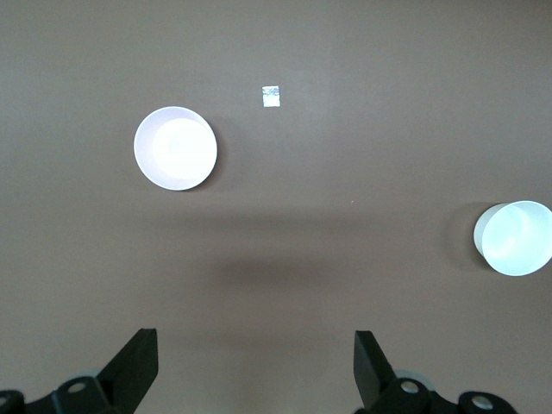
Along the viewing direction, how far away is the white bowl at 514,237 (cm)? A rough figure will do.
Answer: approximately 55 cm
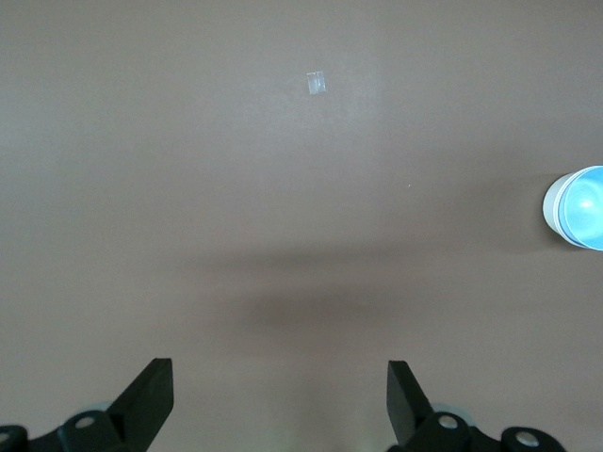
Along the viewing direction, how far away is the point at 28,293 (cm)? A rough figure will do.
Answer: approximately 60 cm
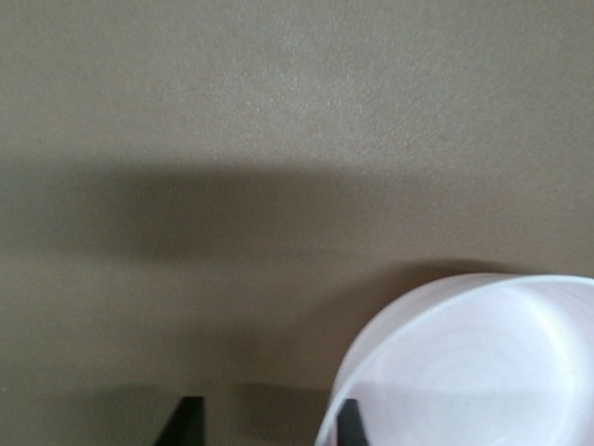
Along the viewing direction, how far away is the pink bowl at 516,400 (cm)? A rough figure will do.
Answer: approximately 16 cm
